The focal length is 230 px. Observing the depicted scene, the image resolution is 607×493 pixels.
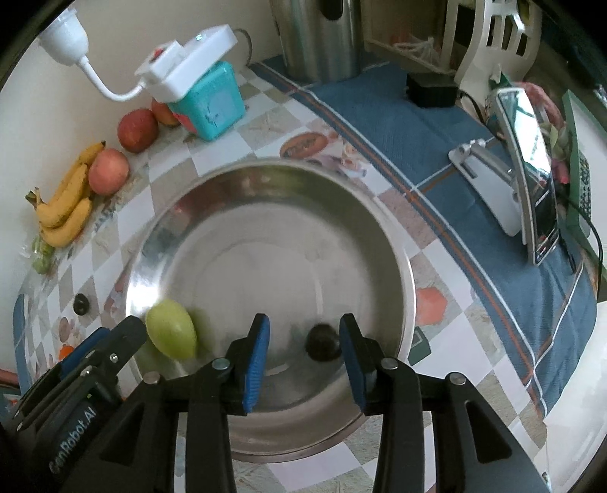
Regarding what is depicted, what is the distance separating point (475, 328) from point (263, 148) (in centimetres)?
26.8

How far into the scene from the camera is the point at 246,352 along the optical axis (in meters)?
0.087

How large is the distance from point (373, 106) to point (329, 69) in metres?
0.103

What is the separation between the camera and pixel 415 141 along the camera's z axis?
0.210m

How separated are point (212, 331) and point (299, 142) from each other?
204 mm

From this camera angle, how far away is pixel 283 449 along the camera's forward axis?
11.4 centimetres

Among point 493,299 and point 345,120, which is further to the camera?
point 345,120

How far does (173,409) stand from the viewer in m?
0.061

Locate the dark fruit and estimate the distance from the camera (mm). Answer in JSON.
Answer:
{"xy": [323, 341], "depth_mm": 149}

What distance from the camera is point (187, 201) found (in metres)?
0.191

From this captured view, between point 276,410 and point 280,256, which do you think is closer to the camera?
point 276,410

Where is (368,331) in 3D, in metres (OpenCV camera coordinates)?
(0.047, 0.050, 0.155)

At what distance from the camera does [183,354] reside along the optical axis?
0.520 feet

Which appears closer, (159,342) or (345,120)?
(159,342)

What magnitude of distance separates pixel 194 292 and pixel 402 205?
0.199 m

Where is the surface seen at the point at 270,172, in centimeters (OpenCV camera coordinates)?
(-2.7, -7.4, 18.6)

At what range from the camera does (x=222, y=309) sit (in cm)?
18.2

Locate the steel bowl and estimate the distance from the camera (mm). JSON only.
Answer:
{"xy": [395, 243], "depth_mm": 145}

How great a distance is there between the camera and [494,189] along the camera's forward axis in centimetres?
17.7
